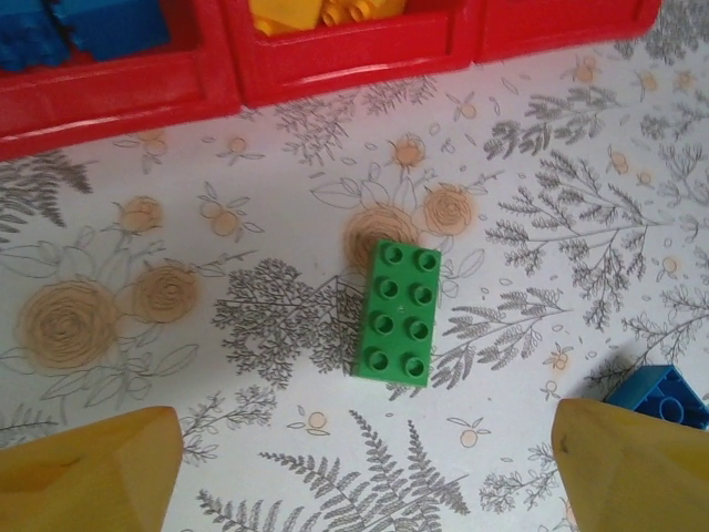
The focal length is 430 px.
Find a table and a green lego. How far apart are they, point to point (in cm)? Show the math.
Table: pixel (166, 366), depth ~ 19.0 cm
Green lego: pixel (396, 313), depth ~ 19.4 cm
Gap in the image plane ~ 10.4 cm
Depth gap = 19.4 - 19.0 = 0.4 cm
Straight-line distance = sqrt(gap in the image plane**2 + depth gap**2) = sqrt(10.4**2 + 0.4**2) = 10.4 cm
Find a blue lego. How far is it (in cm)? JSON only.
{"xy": [661, 397], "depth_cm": 20.7}
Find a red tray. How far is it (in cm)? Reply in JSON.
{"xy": [342, 60], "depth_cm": 20.0}
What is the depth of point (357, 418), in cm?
19.9
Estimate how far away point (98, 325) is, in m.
0.189
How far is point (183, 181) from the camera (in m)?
0.211
